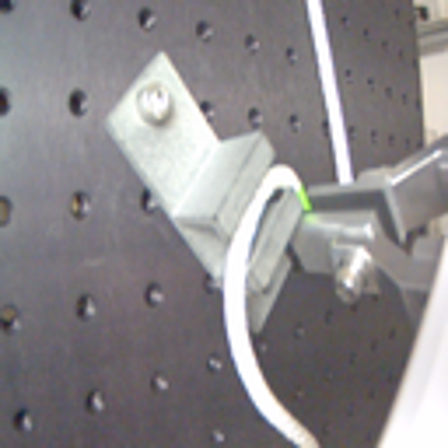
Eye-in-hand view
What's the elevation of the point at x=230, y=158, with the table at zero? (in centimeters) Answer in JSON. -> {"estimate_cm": 1.8}
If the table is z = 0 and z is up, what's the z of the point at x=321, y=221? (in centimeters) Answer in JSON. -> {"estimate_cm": 3.6}
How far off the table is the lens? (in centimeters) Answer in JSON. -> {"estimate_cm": 11.5}
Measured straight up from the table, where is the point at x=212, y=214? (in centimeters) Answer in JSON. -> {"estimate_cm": 2.6}
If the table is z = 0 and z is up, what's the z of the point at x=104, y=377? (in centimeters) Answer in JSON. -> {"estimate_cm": 0.0}
